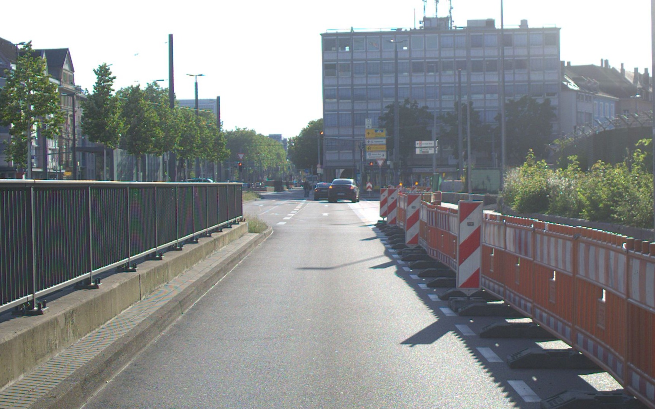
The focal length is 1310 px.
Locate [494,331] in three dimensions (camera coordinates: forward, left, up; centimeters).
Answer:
(1265, -161, -121)

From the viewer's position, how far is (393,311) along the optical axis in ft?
50.3

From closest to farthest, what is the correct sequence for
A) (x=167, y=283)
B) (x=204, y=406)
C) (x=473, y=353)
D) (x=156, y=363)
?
(x=204, y=406) < (x=156, y=363) < (x=473, y=353) < (x=167, y=283)

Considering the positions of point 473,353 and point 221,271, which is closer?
point 473,353

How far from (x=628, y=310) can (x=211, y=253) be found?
1349cm

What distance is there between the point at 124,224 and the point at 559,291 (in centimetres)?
482

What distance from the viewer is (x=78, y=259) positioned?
1148 cm

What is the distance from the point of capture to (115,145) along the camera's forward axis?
60.2m

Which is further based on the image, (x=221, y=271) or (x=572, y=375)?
(x=221, y=271)

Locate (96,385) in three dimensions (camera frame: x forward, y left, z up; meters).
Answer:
(8.98, 1.57, -1.23)

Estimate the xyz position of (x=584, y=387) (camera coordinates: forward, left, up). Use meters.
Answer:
(9.58, -1.87, -1.33)

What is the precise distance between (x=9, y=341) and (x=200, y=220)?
44.7 feet

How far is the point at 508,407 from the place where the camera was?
8.85m

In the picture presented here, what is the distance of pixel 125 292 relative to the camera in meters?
12.7

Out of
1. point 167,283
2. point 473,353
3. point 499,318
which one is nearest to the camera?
point 473,353

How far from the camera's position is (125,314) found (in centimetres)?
1259

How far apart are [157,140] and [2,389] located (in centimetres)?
5142

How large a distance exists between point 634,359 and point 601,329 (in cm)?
145

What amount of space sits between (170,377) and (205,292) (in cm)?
645

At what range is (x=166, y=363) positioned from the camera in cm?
1085

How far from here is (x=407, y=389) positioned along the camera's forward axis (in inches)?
373

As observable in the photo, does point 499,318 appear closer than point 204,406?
No

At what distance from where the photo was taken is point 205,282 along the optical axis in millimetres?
17313
